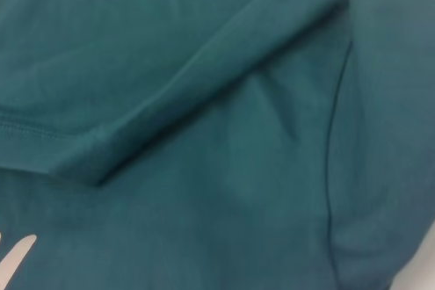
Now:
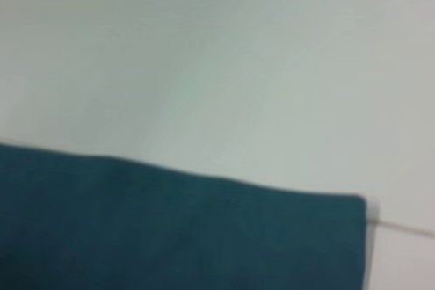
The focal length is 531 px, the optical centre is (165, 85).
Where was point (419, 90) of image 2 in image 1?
out of view
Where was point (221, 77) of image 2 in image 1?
out of view
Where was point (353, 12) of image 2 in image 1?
out of view
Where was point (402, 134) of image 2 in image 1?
out of view
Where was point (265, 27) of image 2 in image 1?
out of view
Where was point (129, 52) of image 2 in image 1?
out of view
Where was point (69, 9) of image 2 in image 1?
out of view
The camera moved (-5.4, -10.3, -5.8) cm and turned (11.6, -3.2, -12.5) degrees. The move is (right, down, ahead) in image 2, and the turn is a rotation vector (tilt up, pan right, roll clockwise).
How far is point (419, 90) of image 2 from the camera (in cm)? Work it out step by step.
In image 1: out of view, so can't triangulate
Depth by eye ≈ 47.1 cm
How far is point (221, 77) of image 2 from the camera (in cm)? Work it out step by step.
In image 1: out of view, so can't triangulate
Depth by eye ≈ 52.3 cm
